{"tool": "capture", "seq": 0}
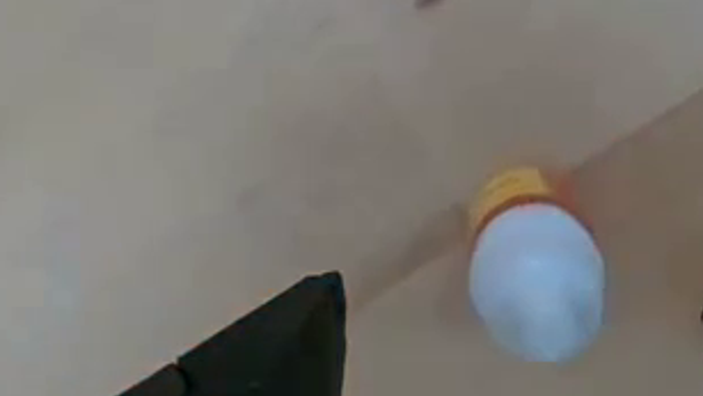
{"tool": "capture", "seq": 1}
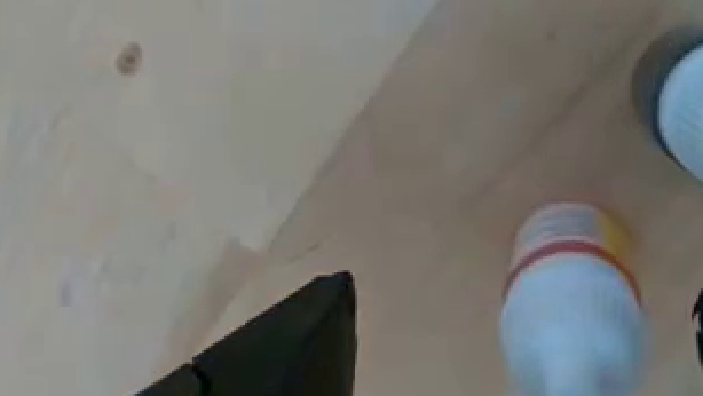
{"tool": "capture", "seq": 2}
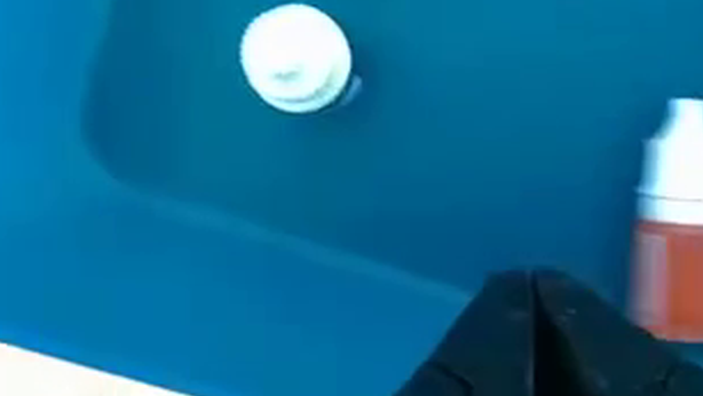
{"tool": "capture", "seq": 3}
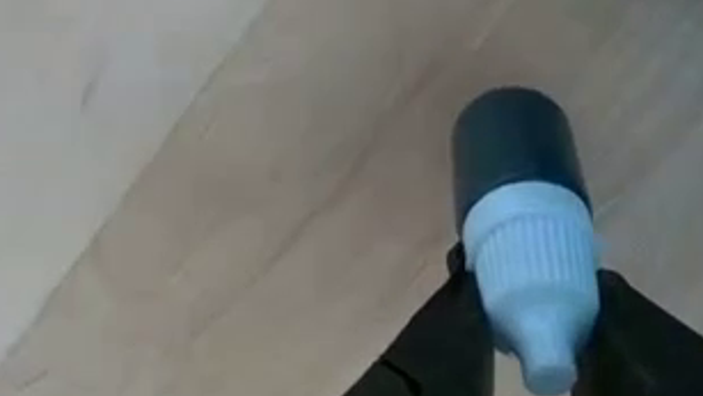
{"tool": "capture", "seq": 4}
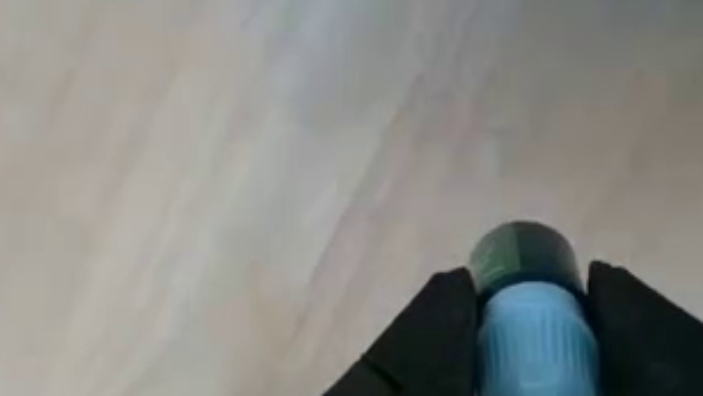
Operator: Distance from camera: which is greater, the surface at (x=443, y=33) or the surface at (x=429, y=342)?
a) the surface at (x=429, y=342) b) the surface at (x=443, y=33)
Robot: b
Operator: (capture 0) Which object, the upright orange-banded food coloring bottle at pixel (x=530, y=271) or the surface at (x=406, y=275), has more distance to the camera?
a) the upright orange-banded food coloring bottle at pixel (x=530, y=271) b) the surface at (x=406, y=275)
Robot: b
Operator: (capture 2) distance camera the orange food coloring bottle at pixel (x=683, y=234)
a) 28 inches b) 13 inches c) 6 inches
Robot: c
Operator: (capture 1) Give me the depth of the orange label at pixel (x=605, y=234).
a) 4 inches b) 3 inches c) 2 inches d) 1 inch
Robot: a
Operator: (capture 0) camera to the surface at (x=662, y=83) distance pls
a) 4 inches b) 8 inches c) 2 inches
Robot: a
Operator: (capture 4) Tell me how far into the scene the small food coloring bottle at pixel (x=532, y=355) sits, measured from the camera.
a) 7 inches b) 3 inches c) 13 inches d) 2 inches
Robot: b
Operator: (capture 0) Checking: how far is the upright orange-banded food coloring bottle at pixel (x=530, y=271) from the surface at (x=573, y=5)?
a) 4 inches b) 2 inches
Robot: b
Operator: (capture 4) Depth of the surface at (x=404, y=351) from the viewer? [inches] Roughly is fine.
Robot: 3 inches
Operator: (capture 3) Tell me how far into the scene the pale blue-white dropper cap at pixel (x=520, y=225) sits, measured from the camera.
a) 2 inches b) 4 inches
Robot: b
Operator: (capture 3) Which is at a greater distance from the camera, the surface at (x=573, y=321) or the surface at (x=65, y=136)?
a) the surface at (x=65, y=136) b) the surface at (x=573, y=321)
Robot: a
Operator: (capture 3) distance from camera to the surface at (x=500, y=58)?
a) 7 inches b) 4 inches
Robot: b
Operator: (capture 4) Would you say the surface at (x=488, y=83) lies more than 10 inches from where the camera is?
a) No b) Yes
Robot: a
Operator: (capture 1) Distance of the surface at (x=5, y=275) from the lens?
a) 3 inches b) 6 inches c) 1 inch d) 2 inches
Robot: b
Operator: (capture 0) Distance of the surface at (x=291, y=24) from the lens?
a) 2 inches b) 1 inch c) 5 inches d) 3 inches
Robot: c
